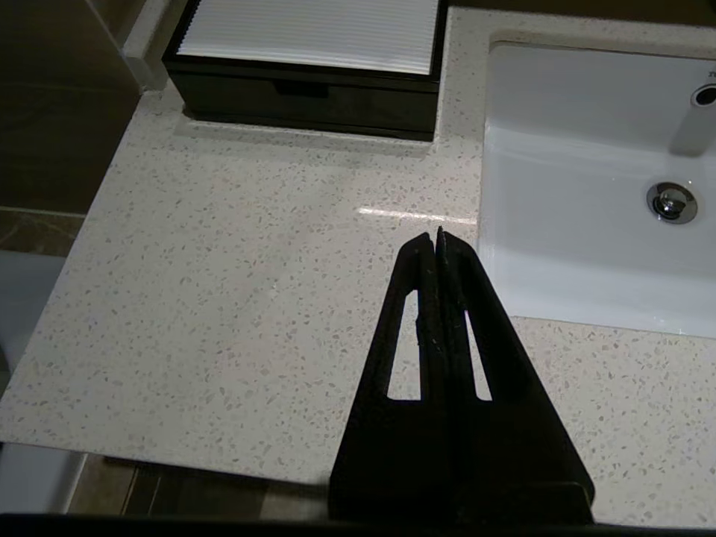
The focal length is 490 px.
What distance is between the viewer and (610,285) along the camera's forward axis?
0.501m

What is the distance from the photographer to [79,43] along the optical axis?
458 mm

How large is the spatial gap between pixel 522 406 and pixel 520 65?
508mm

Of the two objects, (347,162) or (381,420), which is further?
(347,162)

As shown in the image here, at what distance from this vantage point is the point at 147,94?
18.74 inches

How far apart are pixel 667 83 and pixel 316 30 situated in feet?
1.220

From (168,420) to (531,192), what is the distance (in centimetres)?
43.9

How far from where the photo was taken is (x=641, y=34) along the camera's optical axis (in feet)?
1.528

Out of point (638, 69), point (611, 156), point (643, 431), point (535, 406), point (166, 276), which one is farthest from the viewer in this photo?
point (611, 156)

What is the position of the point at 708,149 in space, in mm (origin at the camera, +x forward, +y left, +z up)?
(551, -421, 144)

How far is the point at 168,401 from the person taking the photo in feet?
1.126

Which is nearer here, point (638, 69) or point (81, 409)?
point (81, 409)

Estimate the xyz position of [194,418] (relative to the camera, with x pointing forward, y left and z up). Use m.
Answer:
(0.337, 0.111, -0.103)

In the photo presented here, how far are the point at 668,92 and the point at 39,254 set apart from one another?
0.833m

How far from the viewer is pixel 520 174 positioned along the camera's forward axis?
0.563 metres

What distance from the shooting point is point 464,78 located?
1.509ft

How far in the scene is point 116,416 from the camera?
0.342 meters
